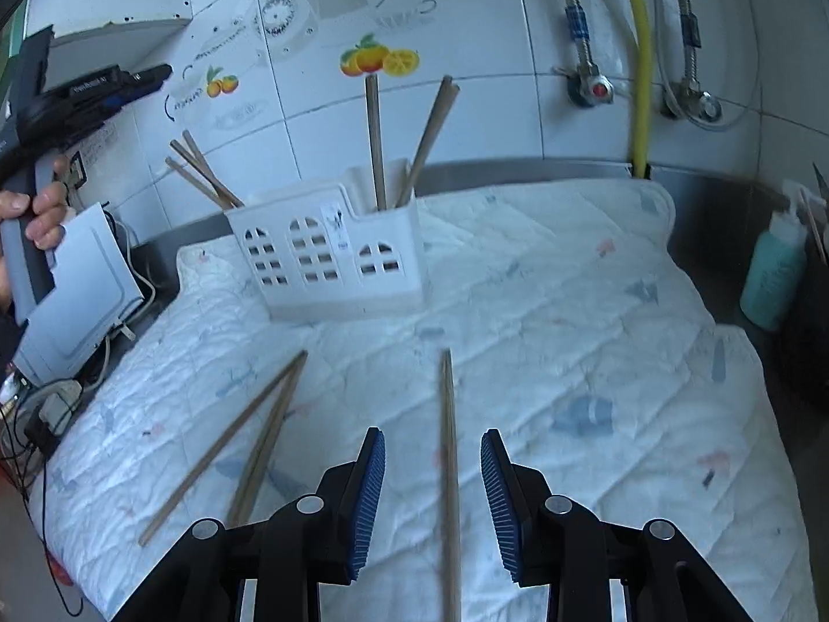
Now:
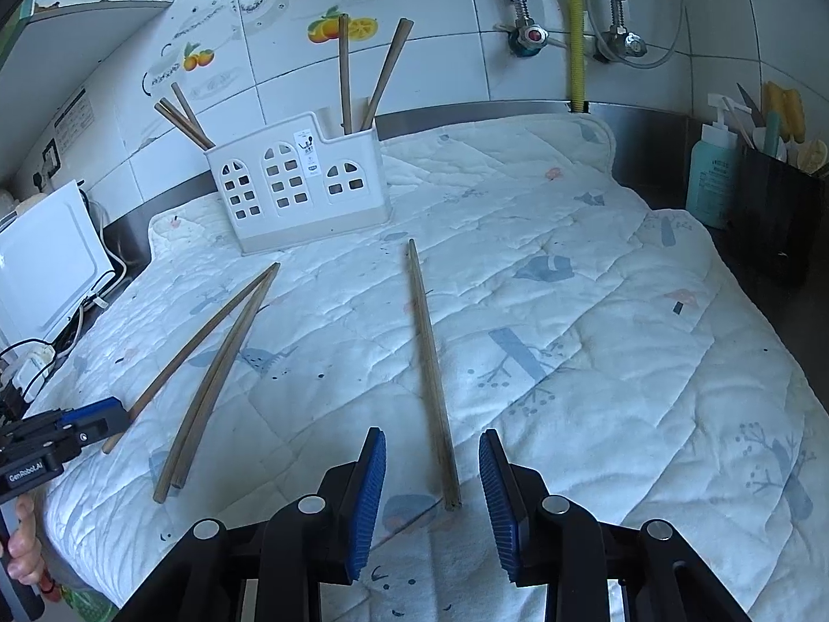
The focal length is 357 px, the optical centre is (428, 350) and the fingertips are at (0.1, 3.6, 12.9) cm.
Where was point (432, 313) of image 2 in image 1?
[461, 471]
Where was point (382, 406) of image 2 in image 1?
[404, 578]
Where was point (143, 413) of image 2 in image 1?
[174, 513]
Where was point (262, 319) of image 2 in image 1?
[288, 433]
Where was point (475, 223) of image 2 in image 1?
[517, 323]
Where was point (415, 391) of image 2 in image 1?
[436, 566]
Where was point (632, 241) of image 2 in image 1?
[681, 369]
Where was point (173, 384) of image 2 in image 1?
[202, 490]
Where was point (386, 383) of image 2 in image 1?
[409, 551]
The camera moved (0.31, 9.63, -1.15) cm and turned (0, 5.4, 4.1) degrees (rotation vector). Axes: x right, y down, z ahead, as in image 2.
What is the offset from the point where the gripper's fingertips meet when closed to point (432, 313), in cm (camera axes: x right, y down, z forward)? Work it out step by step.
Same point in image 1: (461, 471)
Lens distortion: small
With the camera's turn undone = (461, 471) rotated by (0, -5.4, -4.1) degrees = (436, 469)
Shift in y = 469 - 313 = 156 px
Pixels from centre = 469 - 350 = 119 px
Depth = (focal length * move down - pixels from centre * move ahead) / shift = (357 * 9.63 - 119 * (-1.15)) / 156 = (3437.91 - (-136.85)) / 156 = 3574.76 / 156 = 22.9 cm
Right of the camera = (x - centre x) * depth / focal length = (432 - 428) * 22.9 / 357 = 0.3 cm
Down from the camera = (y - centre y) * depth / focal length = (313 - 350) * 22.9 / 357 = -2.4 cm
Offset = (right, down, depth) - fingertips = (0.3, -2.4, 22.9) - (0.1, 3.6, 12.9) = (0.2, -6.0, 10.0) cm
If I closed now, would that point be between the fingertips? no
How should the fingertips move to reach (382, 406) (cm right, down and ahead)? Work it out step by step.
Same point in image 1: (404, 578)
Lens distortion: too large to triangulate
Depth ≈ 17.3 cm
Right of the camera = (x - centre x) * depth / focal length = (382 - 428) * 17.3 / 357 = -2.2 cm
Down from the camera = (y - centre y) * depth / focal length = (406 - 350) * 17.3 / 357 = 2.7 cm
Offset = (right, down, depth) - fingertips = (-2.2, 2.7, 17.3) - (0.1, 3.6, 12.9) = (-2.3, -0.9, 4.4) cm
If I closed now, would that point be between the fingertips? no
